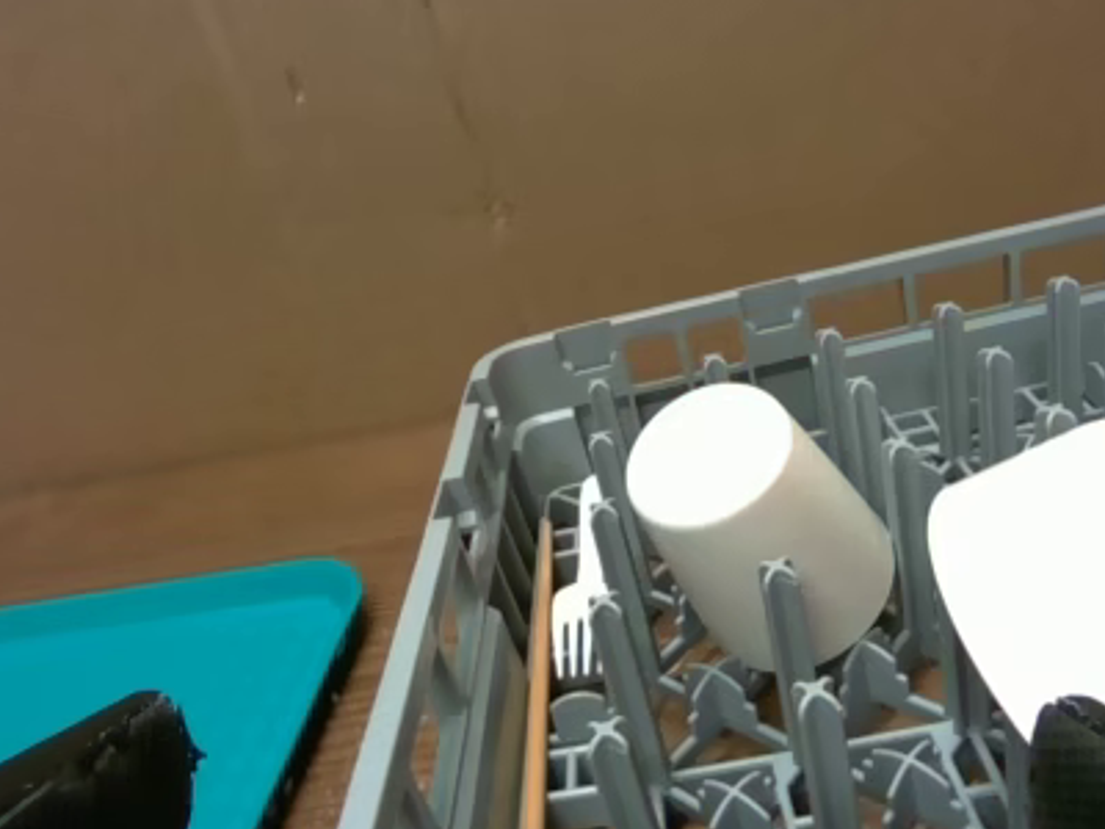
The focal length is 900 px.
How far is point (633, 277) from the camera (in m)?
0.60
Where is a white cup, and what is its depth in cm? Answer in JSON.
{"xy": [741, 498], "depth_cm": 27.5}
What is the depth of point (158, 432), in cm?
69.1
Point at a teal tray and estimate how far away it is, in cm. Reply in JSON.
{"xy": [233, 639], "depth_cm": 46.1}
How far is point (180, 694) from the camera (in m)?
0.43
